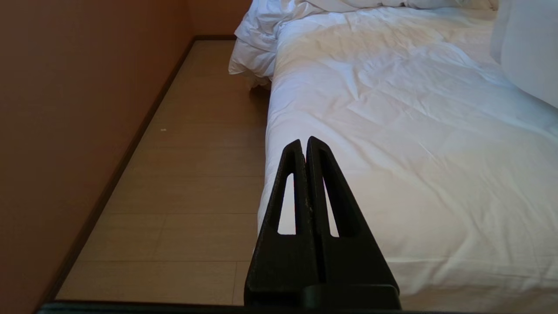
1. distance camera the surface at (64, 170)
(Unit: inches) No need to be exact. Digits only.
38
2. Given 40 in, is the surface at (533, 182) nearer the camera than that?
yes
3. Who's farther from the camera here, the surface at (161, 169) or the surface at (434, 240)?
surface at (161, 169)
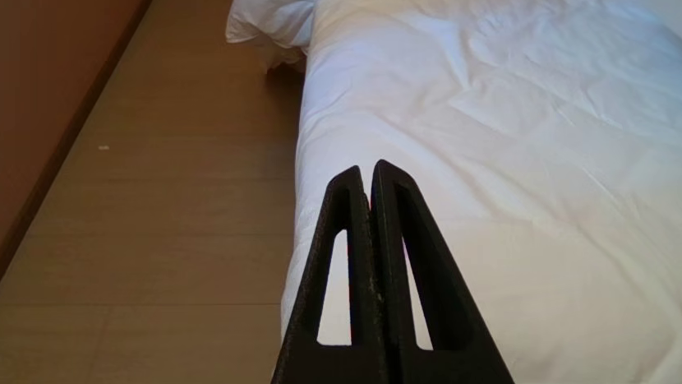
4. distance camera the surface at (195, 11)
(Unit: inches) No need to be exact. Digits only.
84
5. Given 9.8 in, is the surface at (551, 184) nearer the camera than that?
no
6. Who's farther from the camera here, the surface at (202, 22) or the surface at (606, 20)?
surface at (202, 22)
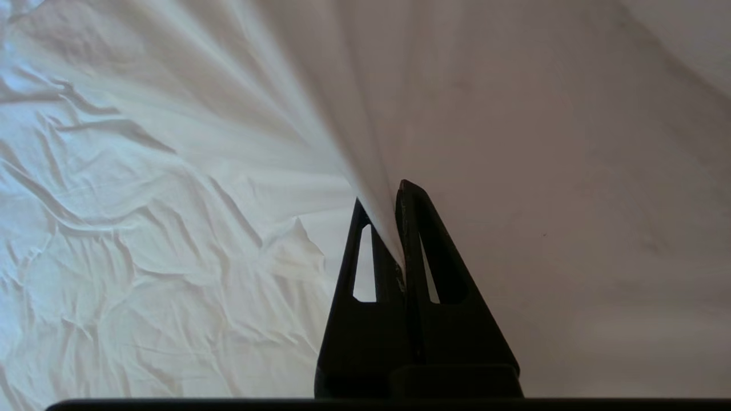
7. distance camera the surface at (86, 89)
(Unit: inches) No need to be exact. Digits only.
25
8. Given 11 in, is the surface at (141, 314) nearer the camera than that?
no
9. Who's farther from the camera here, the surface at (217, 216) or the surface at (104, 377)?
surface at (104, 377)
